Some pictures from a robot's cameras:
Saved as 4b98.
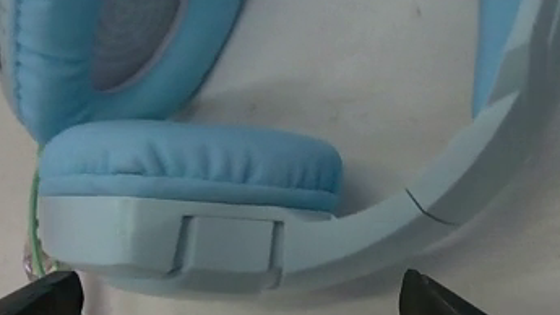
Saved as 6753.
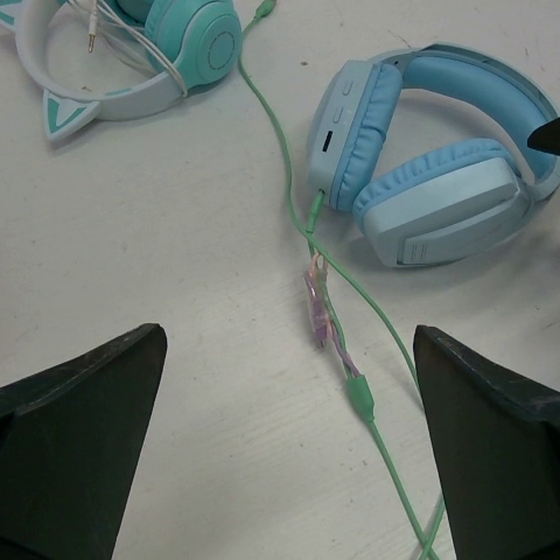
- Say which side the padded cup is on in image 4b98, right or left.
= left
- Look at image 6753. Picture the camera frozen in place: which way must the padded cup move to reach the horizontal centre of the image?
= left
